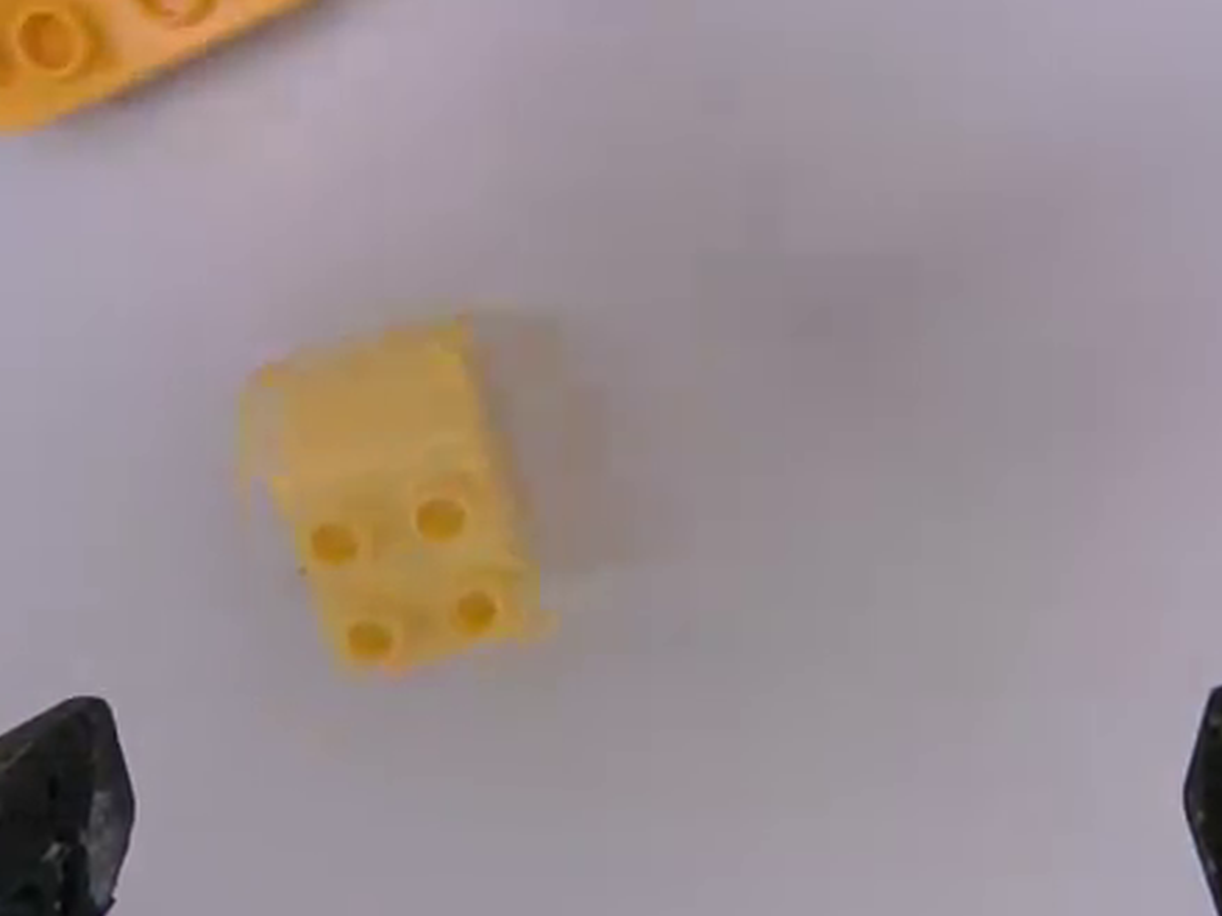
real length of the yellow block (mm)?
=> Roughly 50 millimetres.
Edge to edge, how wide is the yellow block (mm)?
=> Roughly 33 millimetres.
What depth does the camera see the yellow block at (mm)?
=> About 160 millimetres.
